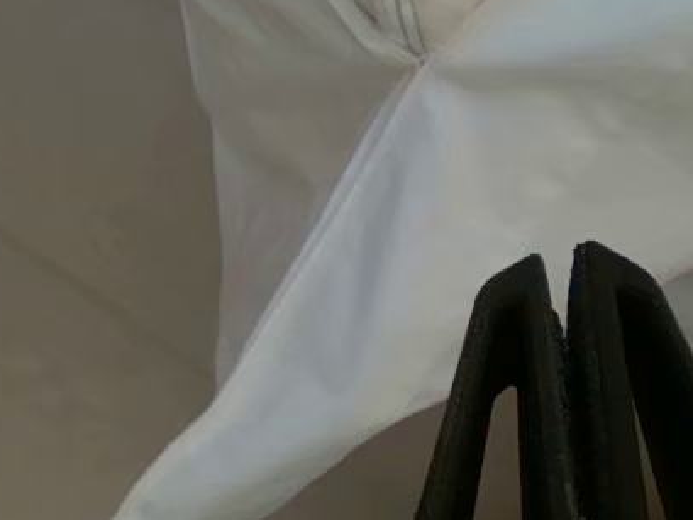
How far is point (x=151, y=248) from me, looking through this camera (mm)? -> around 778mm
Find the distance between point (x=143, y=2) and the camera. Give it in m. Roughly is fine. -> around 0.79m
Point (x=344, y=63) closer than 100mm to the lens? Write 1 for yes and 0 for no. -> 0
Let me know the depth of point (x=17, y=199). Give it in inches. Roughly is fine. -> around 31in
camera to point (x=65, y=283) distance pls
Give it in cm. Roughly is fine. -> around 79cm
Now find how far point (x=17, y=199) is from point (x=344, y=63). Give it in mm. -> around 559mm
